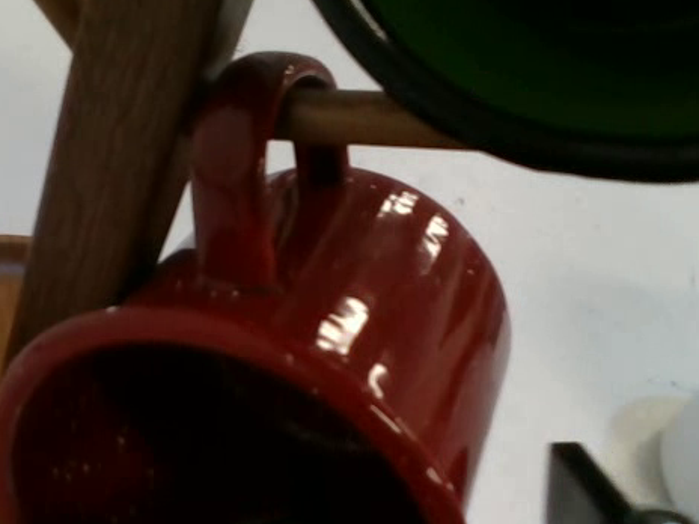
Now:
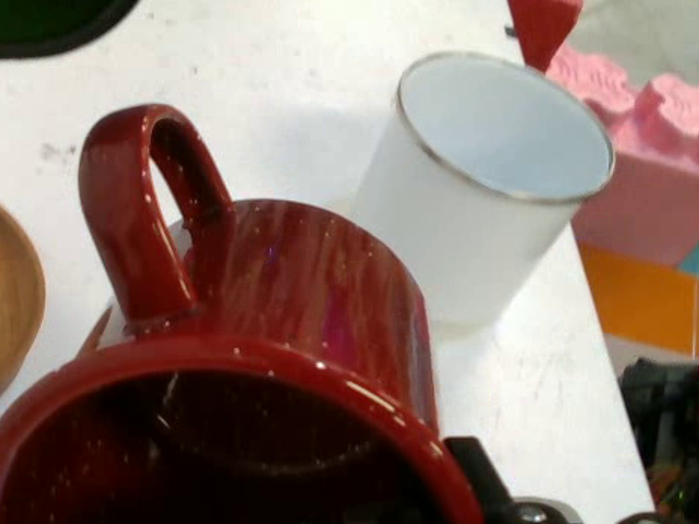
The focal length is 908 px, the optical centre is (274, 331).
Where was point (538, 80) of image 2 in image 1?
out of view
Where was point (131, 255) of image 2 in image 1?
moved
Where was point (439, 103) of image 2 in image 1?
out of view
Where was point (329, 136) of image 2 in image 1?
[623, 312]
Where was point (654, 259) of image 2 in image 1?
out of view
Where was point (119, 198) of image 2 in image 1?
moved
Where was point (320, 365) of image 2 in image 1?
moved
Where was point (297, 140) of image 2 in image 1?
[585, 311]
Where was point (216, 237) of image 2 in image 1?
moved
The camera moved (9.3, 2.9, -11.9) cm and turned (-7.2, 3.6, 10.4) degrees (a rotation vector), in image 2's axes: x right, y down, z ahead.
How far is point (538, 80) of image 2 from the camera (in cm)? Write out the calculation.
Same point in image 1: out of view, so can't triangulate
Depth: about 46.3 cm
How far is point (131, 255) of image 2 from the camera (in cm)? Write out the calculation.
Same point in image 1: it moved, so can't triangulate
Depth: about 14.1 cm
